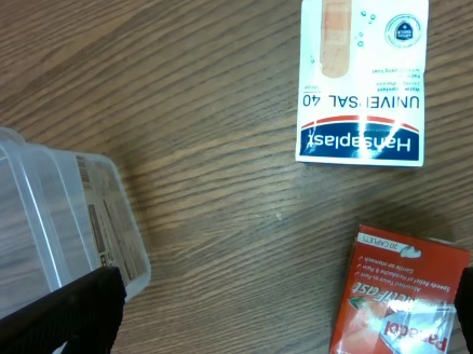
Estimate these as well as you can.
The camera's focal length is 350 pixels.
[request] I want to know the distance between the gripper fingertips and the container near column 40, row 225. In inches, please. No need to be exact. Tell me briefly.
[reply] Looks like 6 inches.
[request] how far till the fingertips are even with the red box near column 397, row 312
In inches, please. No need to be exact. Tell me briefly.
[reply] Approx. 3 inches.
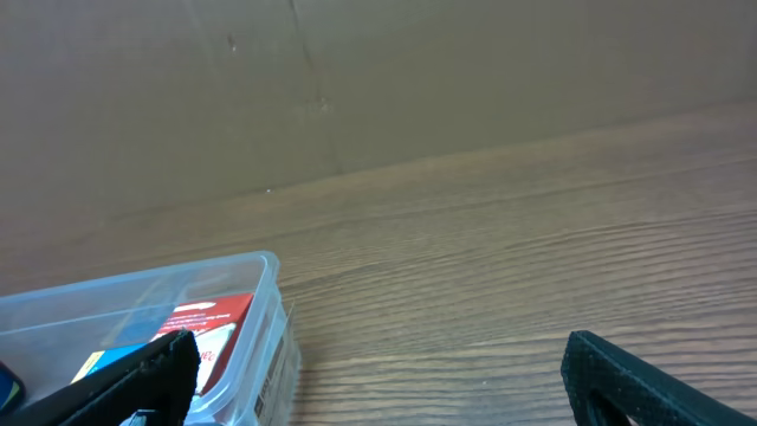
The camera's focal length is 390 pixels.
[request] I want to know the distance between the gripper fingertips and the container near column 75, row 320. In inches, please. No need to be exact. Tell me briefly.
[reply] Looks like 14 inches.
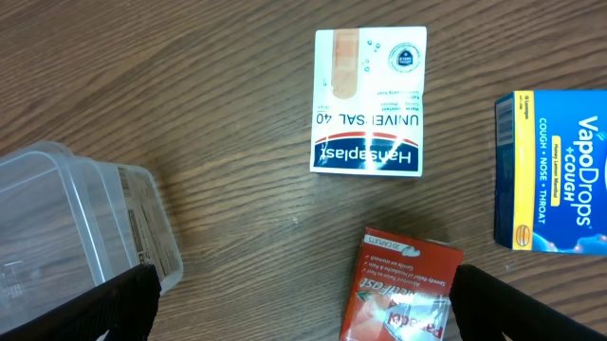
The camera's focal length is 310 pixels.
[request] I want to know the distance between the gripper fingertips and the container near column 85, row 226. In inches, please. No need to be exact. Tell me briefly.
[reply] Looks like 6 inches.
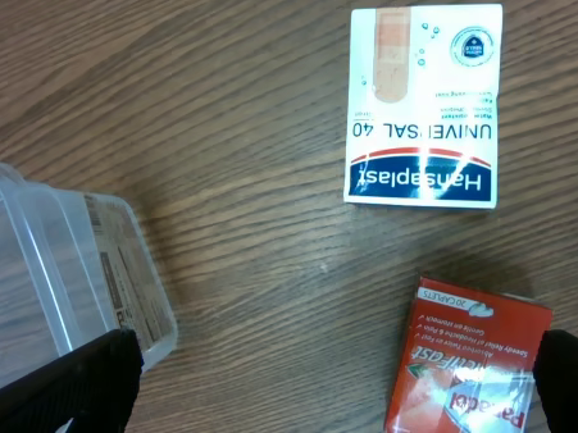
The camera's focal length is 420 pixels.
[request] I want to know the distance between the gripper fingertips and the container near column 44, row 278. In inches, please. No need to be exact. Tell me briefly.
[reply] Looks like 6 inches.
